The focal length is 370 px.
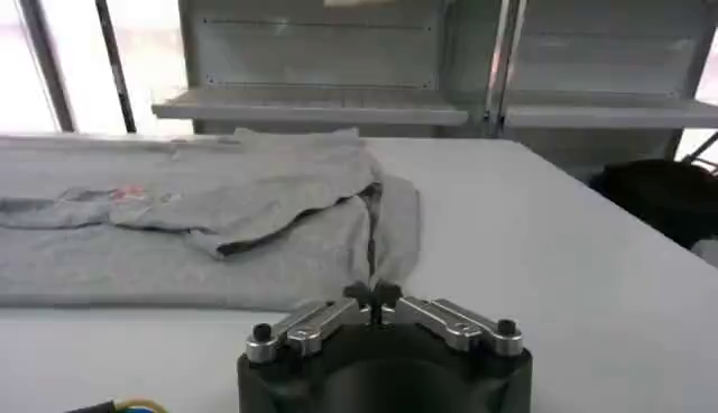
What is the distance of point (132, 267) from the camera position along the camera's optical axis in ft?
0.820

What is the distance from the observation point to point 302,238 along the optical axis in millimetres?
290

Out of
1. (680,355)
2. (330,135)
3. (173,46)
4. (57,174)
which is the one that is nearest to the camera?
(680,355)

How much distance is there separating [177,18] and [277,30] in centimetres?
44.2

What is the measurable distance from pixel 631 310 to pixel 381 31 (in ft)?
4.285

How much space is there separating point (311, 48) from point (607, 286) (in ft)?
4.302

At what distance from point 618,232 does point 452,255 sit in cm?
16.0

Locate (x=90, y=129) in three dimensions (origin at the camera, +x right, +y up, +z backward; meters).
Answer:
(-1.239, 0.380, -1.667)

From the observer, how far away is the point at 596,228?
12.75 inches

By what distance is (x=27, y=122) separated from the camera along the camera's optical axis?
1672 mm

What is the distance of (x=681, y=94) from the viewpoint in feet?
4.783

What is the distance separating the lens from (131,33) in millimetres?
1474

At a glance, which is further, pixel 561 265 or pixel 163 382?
pixel 561 265

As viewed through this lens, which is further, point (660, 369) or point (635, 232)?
point (635, 232)

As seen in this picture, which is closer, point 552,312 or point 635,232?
point 552,312

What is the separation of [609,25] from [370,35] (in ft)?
2.867

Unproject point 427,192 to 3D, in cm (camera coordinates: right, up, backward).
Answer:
(6.7, 2.2, -38.6)

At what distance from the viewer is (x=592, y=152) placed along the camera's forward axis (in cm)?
150.9

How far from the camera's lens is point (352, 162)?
0.449 meters

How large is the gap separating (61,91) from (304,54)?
1.127 meters

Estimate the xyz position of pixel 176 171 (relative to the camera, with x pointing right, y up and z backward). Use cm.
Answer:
(-21.1, 4.8, -41.7)

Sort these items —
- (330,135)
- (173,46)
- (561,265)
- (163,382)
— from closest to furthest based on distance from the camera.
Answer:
(163,382) < (561,265) < (330,135) < (173,46)

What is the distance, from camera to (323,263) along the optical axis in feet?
0.849
